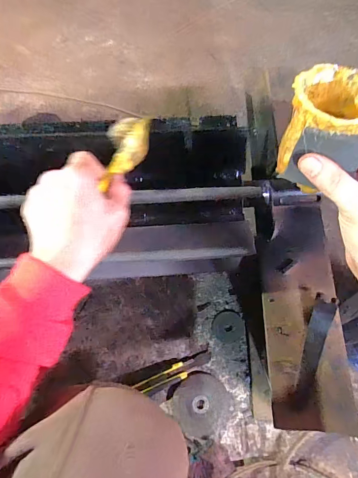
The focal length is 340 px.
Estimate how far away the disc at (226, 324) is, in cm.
64.8
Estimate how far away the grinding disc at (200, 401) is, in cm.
59.1
